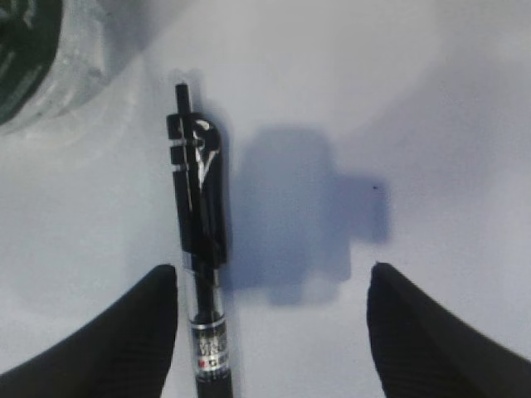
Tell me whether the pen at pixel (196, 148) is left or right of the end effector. left
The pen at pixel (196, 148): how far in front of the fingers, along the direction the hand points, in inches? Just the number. 0.6
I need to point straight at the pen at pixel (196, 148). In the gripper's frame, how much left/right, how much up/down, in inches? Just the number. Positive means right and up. (-0.9, 1.5)
